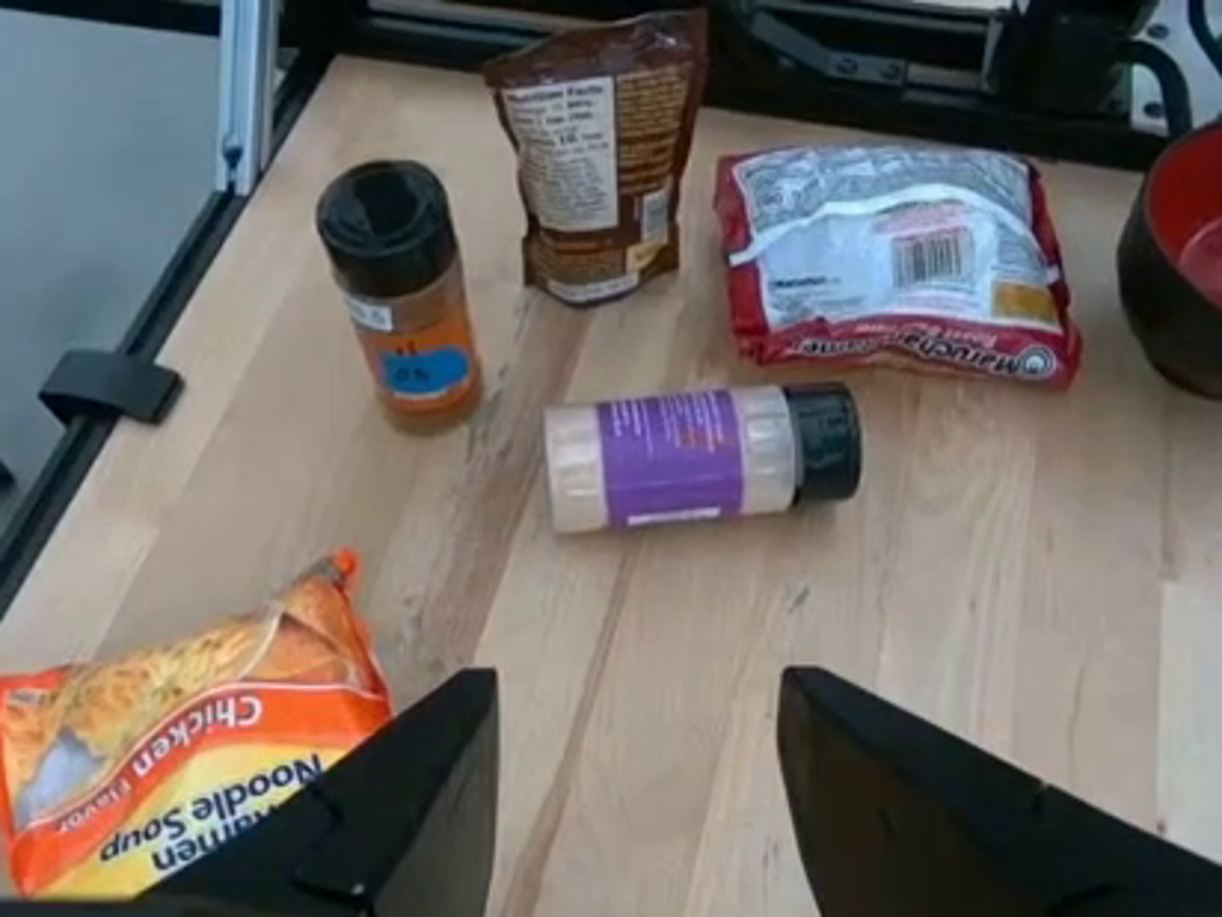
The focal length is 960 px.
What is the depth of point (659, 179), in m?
0.366
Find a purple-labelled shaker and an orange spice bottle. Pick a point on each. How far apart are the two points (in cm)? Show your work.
Purple-labelled shaker: pixel (704, 455), depth ≈ 33.8 cm
Orange spice bottle: pixel (404, 289), depth ≈ 32.5 cm
Offset across the image ≈ 11.7 cm
Depth offset = 33.8 − 32.5 = 1.3 cm
Straight-line distance = √(offset across the image² + depth offset²) = √(11.7² + 1.3²) = 11.8 cm
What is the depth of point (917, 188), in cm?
37.4
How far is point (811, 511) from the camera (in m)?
0.371
